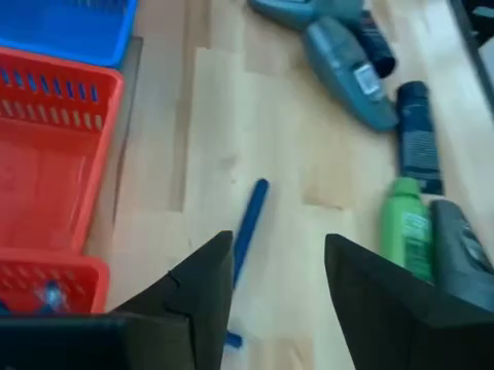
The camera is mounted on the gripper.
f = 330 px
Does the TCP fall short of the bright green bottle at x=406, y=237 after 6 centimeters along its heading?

yep

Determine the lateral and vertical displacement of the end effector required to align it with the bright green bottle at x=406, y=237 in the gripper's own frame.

right by 10 centimeters, then down by 6 centimeters

